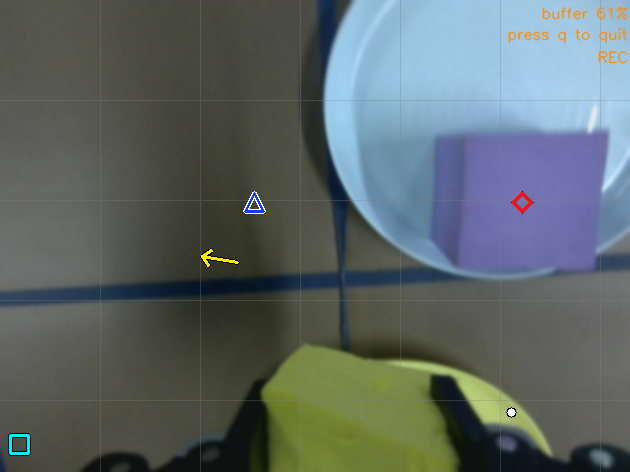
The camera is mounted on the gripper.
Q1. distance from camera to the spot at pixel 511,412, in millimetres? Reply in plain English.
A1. From the viewpoint of this photo, the spot at pixel 511,412 is 271mm away.

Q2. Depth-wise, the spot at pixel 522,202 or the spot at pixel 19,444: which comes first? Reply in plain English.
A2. Of the spot at pixel 522,202 and the spot at pixel 19,444, the shallower in depth is the spot at pixel 522,202.

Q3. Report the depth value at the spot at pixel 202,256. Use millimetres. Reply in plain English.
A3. The spot at pixel 202,256 lies at roughly 277mm from the camera.

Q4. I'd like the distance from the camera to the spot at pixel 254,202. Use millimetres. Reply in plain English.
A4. The camera is separated from the spot at pixel 254,202 by 269mm.

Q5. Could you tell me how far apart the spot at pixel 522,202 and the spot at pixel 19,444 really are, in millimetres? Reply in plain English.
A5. The distance separating the spot at pixel 522,202 and the spot at pixel 19,444 is roughly 349mm.

